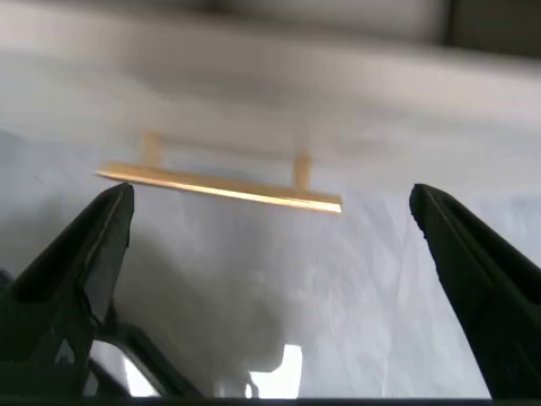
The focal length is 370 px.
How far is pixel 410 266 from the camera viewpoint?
0.671 metres

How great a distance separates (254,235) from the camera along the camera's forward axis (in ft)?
2.137

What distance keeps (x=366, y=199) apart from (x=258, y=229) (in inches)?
8.03

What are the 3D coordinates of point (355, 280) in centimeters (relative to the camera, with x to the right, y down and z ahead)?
(14.8, 13.5, 65.7)

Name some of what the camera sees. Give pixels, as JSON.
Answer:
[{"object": "gold handle", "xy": [221, 188]}]

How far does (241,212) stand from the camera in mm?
653

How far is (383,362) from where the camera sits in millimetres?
644

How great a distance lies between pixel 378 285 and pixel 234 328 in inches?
10.30

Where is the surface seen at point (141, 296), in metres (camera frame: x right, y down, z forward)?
(-0.227, 0.163, 0.631)

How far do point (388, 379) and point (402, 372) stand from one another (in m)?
0.028

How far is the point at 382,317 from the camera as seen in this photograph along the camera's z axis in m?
0.653

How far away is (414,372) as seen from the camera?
2.122 ft

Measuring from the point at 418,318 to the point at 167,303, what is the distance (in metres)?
0.440

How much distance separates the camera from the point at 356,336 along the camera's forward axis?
2.117 feet

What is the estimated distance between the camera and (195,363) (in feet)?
2.075
